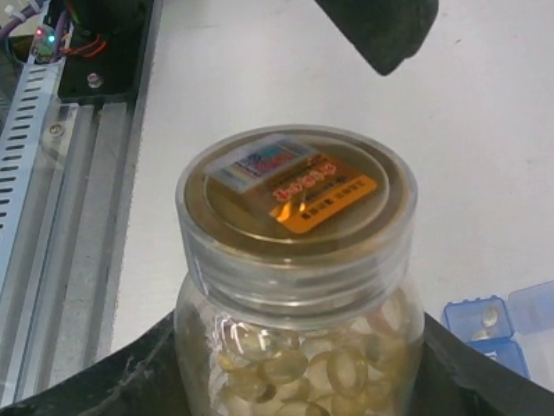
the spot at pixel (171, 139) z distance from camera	45.4 centimeters
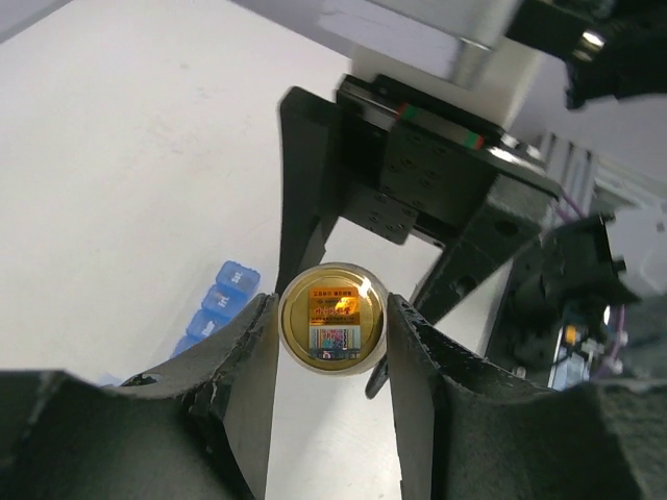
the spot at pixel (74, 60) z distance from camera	53.0 centimeters
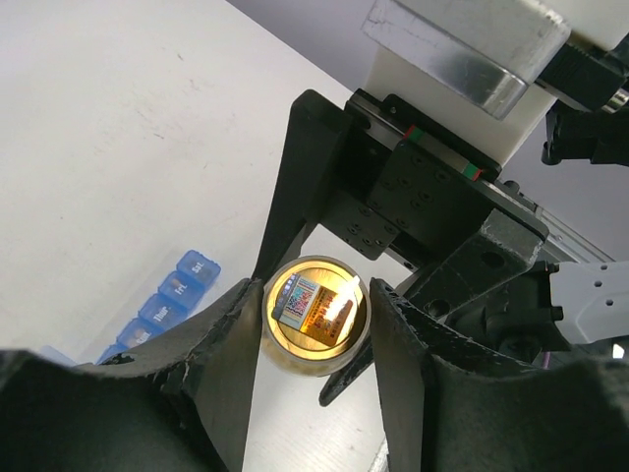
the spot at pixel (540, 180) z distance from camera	61.9 centimeters
